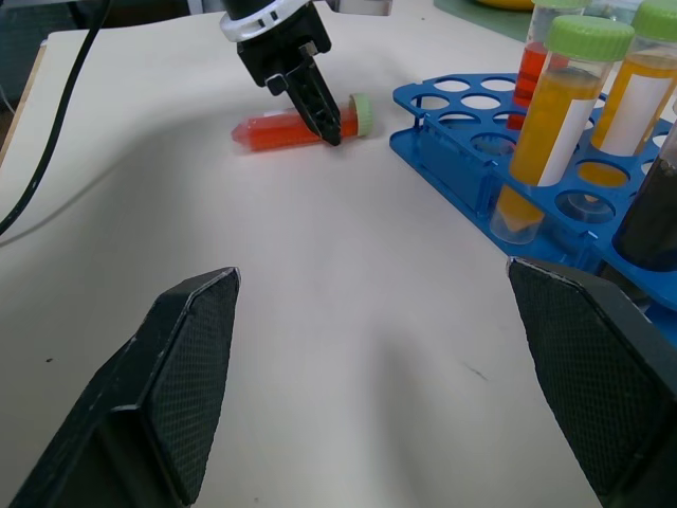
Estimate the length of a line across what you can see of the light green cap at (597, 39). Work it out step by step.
True size ≈ 3.4 cm
Edges: (549, 32), (630, 44)
Size in pixels = √((630 − 549)² + (44 − 32)²) = 82 px
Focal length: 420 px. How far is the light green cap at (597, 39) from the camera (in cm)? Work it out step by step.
Distance from the camera = focal length × true size / size in pixels = 420 × 3.4 / 82 = 17.4 cm
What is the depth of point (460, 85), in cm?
38.2
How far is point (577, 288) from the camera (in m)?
0.074
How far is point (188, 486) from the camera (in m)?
0.066
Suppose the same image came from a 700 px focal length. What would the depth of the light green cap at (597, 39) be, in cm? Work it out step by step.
Distance from the camera = focal length × true size / size in pixels = 700 × 3.4 / 82 = 29.0 cm
